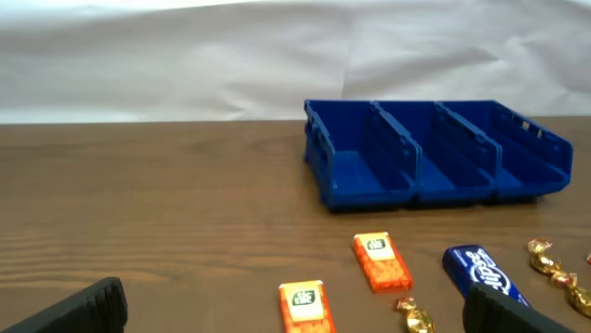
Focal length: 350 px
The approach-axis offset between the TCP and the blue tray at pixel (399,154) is 318 mm.
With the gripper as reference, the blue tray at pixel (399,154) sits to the right.
